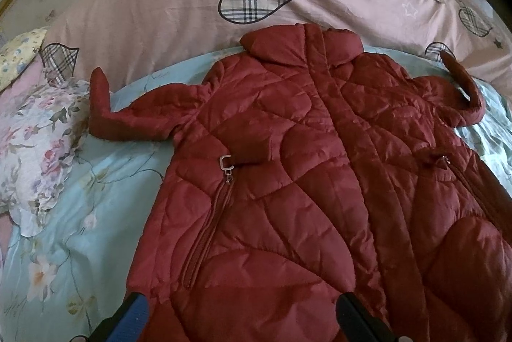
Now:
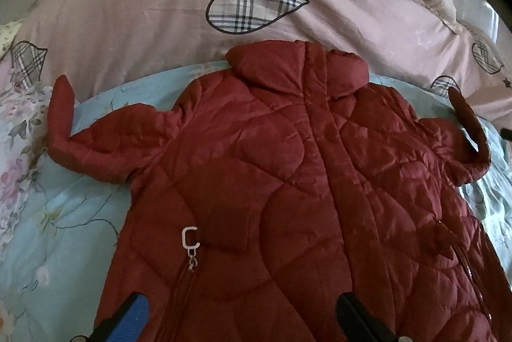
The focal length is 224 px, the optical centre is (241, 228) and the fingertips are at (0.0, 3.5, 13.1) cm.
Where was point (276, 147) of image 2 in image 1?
[288, 101]
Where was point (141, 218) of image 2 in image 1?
[185, 156]
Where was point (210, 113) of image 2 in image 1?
[233, 83]
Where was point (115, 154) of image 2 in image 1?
[158, 116]
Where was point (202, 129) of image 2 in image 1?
[229, 93]
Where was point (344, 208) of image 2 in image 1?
[347, 139]
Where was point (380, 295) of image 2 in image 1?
[386, 196]
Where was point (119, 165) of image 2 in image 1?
[163, 123]
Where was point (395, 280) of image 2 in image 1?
[398, 185]
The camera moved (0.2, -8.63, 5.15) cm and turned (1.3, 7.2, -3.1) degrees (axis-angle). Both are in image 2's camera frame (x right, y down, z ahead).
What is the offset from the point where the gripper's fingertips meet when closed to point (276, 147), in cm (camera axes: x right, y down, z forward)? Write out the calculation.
Same point in image 1: (288, 101)
Lens distortion: too large to triangulate
Depth by eye ≈ 26.0 cm
Right of the camera ≈ 4.3 cm
Down from the camera ≈ -9.9 cm
From the fingertips = (right, down, depth) - fingertips = (4.3, -9.9, 26.0) - (0.0, 3.5, 13.1) = (4.3, -13.4, 12.9) cm
Would closing now pinch that exact spot? no
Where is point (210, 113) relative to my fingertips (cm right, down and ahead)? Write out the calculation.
Same point in image 1: (233, 83)
Lens distortion: too large to triangulate
Depth by eye ≈ 28.2 cm
Right of the camera ≈ -4.5 cm
Down from the camera ≈ -16.1 cm
From the fingertips = (right, down, depth) - fingertips = (-4.5, -16.1, 28.2) - (0.0, 3.5, 13.1) = (-4.5, -19.6, 15.1) cm
Would closing now pinch that exact spot? no
